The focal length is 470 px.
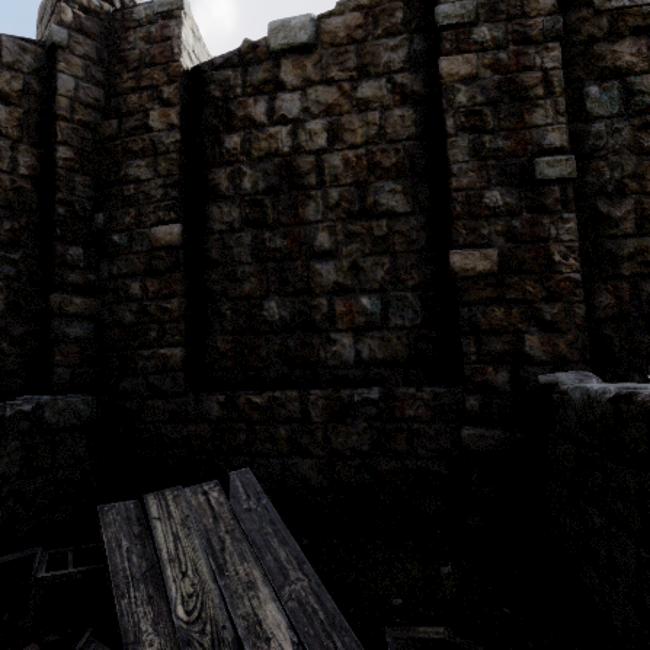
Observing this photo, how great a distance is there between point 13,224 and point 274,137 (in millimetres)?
3618

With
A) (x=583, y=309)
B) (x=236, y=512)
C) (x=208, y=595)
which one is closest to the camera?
(x=208, y=595)

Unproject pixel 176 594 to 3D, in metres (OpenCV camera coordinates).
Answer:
(-1.13, 2.02, 3.38)

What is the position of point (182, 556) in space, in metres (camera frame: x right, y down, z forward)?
(-1.17, 1.89, 3.68)

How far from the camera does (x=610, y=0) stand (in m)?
5.86

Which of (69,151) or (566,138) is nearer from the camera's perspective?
(566,138)

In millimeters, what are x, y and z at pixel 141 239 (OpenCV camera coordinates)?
(-2539, -1162, 6267)

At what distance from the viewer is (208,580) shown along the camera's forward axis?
3505 mm

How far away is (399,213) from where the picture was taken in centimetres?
596

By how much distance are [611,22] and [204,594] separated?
24.3ft

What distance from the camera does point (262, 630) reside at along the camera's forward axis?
3.21 m

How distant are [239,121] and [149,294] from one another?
2.70 metres

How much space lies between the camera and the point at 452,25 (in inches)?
225

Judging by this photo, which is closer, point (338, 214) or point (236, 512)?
point (236, 512)

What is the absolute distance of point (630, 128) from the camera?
5.60 meters

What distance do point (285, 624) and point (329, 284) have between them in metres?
3.85

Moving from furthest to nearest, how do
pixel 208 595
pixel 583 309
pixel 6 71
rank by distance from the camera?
pixel 6 71 → pixel 583 309 → pixel 208 595

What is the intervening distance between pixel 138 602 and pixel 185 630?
0.44 metres

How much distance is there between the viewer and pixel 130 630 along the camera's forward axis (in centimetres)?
310

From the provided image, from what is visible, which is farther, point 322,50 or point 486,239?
point 322,50

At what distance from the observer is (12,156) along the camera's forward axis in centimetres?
594

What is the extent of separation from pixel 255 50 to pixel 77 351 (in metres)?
4.83

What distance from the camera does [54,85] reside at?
624 cm
